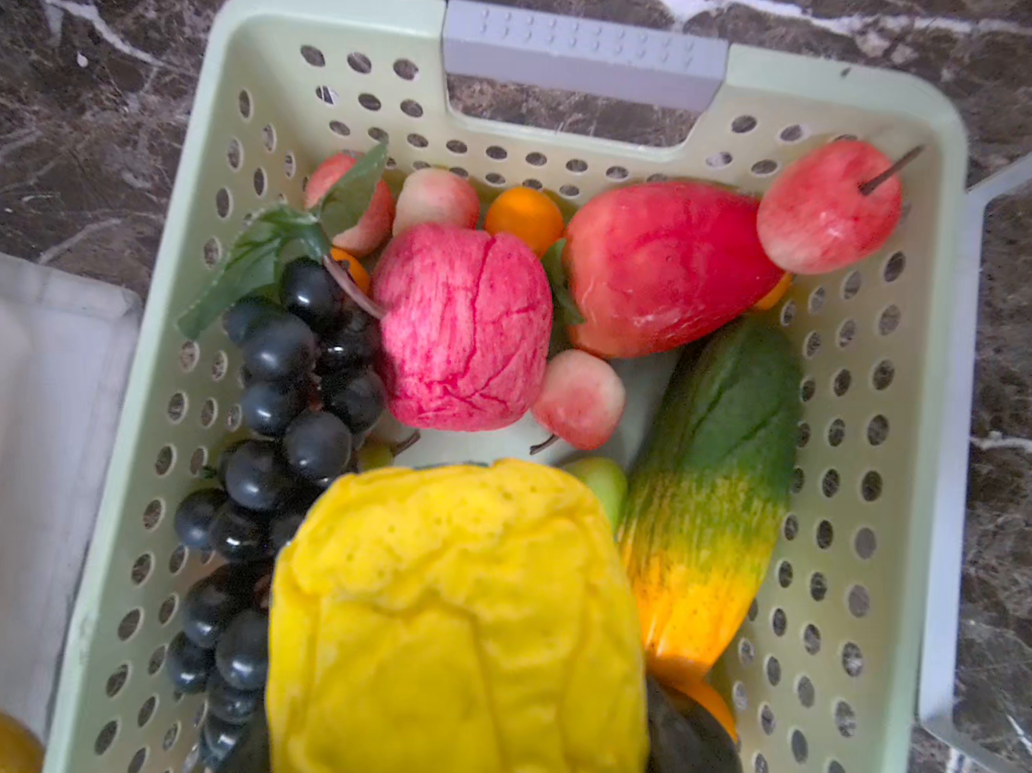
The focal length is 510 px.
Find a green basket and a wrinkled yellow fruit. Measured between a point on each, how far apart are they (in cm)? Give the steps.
Green basket: pixel (323, 72), depth ≈ 16.2 cm
Wrinkled yellow fruit: pixel (455, 693), depth ≈ 6.5 cm
Offset in the image plane ≈ 14.1 cm
Depth offset = 16.2 − 6.5 = 9.7 cm
Total distance = √(offset in the image plane² + depth offset²) = √(14.1² + 9.7²) = 17.1 cm
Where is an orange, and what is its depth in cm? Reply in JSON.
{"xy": [774, 297], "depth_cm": 18.9}
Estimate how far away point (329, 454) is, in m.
0.138
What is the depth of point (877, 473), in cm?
14.2
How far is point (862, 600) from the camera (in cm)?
14.1
